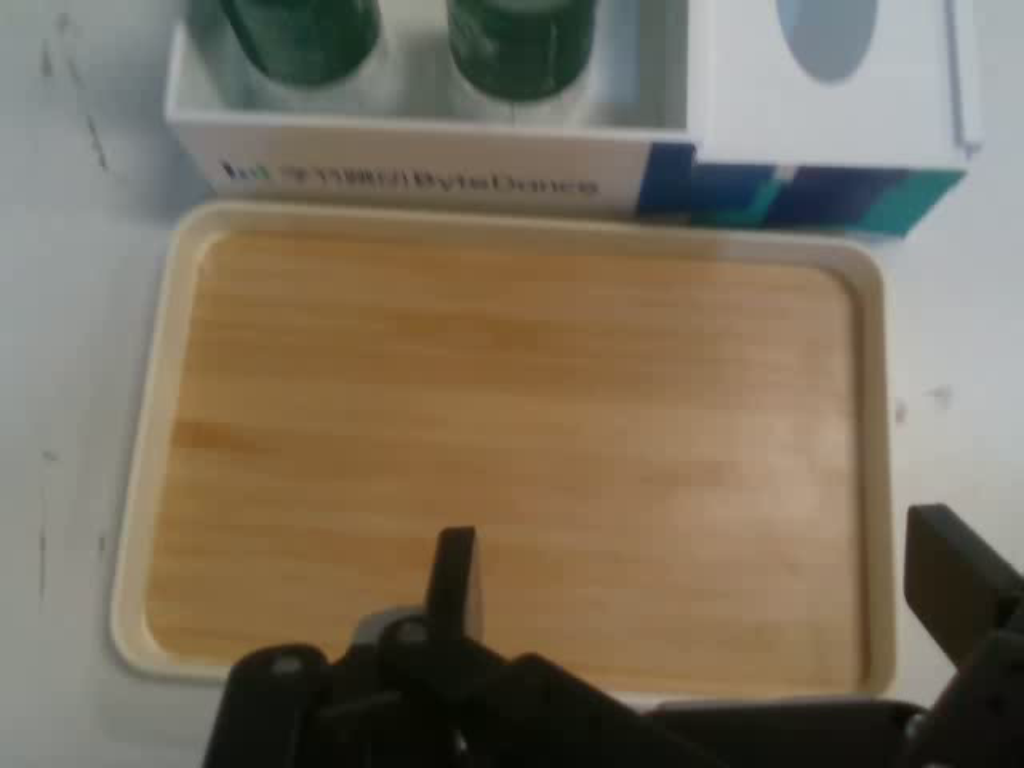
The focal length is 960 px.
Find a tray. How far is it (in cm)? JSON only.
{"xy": [512, 455], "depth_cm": 40.1}
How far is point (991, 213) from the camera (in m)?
0.433
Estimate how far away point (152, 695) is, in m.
0.379
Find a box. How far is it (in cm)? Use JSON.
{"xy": [416, 168], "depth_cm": 37.8}
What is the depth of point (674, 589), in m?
0.390
